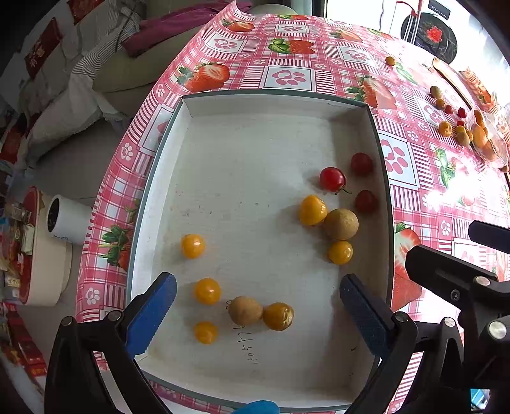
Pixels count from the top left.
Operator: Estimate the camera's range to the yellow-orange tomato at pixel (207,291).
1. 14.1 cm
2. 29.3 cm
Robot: 1
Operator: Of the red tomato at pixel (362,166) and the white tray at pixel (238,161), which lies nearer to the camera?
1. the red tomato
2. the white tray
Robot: 1
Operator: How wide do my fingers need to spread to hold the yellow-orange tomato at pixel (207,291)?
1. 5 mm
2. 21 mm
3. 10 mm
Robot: 2
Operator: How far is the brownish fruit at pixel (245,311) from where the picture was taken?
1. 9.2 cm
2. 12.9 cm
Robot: 2
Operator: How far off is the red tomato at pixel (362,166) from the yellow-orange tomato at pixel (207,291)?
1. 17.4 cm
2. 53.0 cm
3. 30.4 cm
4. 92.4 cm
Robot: 1
